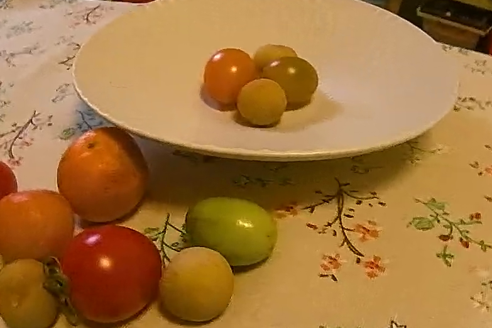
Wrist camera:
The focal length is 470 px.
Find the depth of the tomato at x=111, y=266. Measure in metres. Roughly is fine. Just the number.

0.15

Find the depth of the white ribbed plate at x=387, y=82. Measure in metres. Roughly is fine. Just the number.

0.25

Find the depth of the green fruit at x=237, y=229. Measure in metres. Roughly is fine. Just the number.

0.17

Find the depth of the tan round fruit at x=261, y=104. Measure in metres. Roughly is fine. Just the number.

0.24

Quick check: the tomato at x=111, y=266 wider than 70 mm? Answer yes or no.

No

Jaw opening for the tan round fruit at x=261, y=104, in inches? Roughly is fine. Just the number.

1

